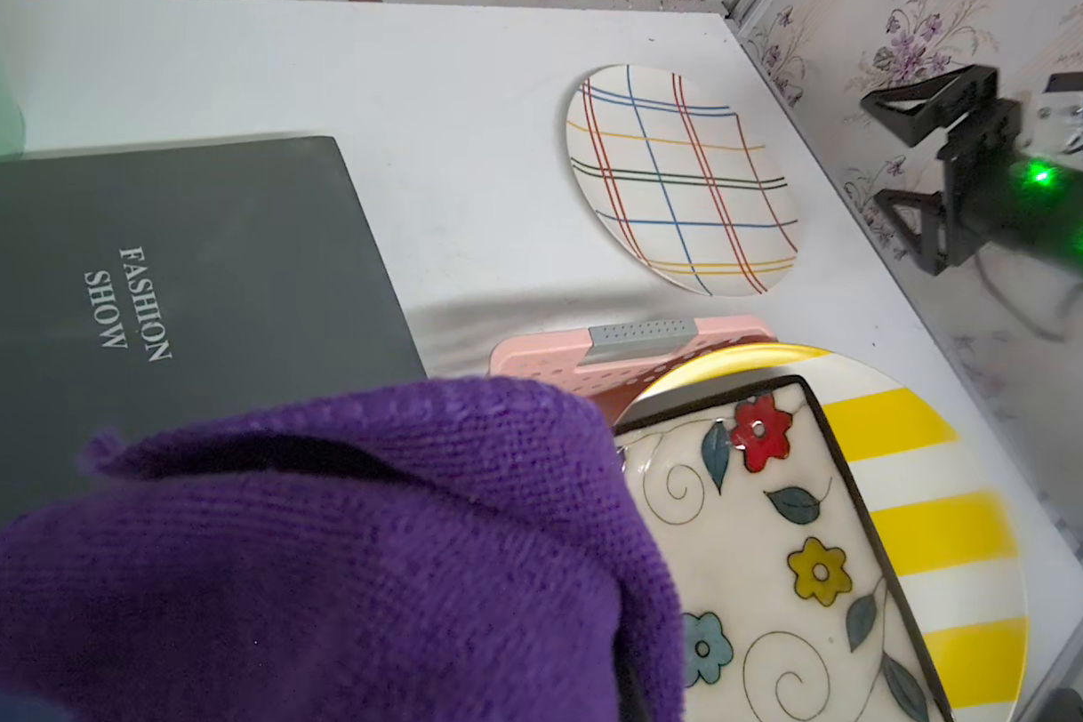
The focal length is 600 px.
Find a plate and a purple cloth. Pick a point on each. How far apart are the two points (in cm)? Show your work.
Plate: pixel (690, 196), depth: about 56.8 cm
Purple cloth: pixel (381, 589), depth: about 6.1 cm
Difference in the image plane: about 19.3 cm
Depth difference = 56.8 - 6.1 = 50.7 cm
Straight-line distance = sqrt(difference in the image plane^2 + depth difference^2) = sqrt(19.3^2 + 50.7^2) = 54.2 cm
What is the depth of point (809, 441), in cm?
36.7
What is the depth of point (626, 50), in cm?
63.6
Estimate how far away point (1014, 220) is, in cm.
39.2
